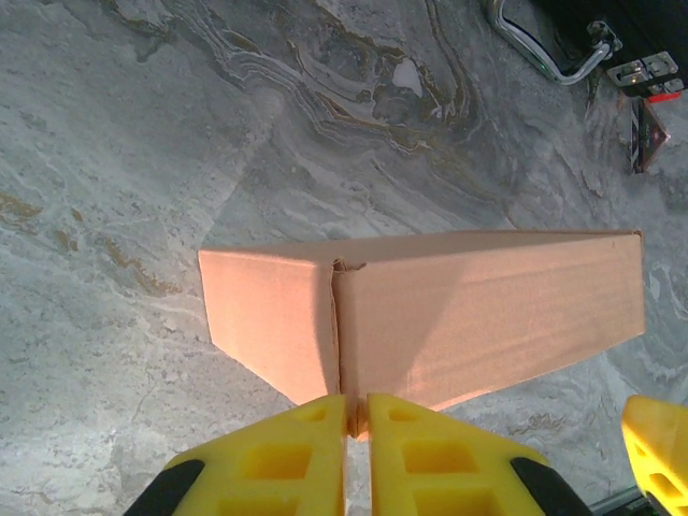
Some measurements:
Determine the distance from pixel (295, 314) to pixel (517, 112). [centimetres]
25.0 centimetres
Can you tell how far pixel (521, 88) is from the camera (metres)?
0.287 metres
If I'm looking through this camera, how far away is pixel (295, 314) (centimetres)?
10.4 centimetres
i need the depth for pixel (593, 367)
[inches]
14.2 inches
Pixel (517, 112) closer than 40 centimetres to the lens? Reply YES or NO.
YES
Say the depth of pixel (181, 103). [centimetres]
16.6 centimetres
